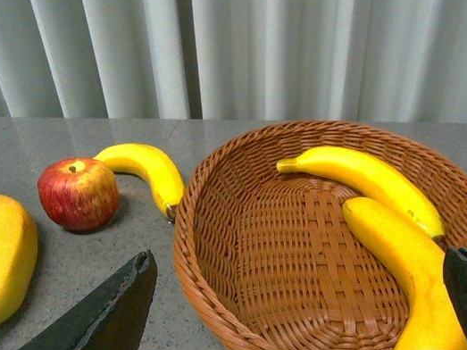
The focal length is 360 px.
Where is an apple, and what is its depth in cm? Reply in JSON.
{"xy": [78, 191], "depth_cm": 33.1}
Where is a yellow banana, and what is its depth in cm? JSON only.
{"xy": [355, 169], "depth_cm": 38.5}
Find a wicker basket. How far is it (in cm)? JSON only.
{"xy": [274, 272], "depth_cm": 29.8}
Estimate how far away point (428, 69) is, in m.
0.60
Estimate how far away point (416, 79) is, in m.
0.61
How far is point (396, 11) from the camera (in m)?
0.58
